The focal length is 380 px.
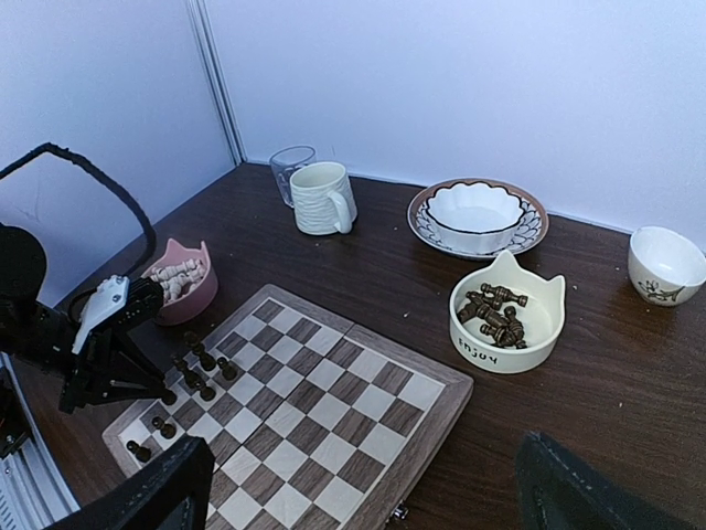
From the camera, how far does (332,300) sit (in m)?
0.47

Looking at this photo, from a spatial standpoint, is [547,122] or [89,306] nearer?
[89,306]

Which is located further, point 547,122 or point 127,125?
point 127,125

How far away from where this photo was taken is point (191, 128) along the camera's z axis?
797 millimetres

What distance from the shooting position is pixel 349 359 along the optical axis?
37.0 cm

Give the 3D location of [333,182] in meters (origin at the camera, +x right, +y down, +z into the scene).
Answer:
(-0.037, -0.116, 0.542)

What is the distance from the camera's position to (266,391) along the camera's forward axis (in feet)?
1.15

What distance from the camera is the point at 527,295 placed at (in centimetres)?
40.7

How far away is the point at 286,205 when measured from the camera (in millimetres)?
684

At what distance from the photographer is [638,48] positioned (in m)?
0.35

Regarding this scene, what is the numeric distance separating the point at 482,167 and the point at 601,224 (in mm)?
231

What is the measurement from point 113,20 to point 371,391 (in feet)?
2.70

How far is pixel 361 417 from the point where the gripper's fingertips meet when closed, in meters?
0.24

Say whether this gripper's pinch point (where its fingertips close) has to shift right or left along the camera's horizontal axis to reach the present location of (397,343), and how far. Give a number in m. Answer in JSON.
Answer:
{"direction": "right", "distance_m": 0.038}

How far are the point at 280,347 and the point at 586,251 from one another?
43.7 cm

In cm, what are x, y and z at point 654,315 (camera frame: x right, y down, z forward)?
(37.2, 6.7, 36.6)

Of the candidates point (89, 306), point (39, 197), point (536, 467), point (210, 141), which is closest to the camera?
point (536, 467)

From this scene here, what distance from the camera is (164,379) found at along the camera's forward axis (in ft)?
1.22

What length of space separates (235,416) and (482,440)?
235 mm

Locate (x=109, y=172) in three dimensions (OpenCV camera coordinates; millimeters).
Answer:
(-520, -186, 648)

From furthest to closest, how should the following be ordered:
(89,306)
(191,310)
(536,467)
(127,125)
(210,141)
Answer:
(210,141) → (127,125) → (191,310) → (89,306) → (536,467)

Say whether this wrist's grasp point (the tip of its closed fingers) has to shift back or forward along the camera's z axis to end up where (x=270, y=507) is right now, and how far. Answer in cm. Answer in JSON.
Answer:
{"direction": "forward", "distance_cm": 16.5}

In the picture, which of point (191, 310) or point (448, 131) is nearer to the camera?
point (191, 310)

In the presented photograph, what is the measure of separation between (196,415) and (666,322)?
0.56m

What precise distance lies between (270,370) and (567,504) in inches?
13.33

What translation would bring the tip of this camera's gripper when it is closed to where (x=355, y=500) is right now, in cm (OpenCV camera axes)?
(-0.4, 13.6, 16.6)

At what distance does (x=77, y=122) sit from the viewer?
21.78 inches
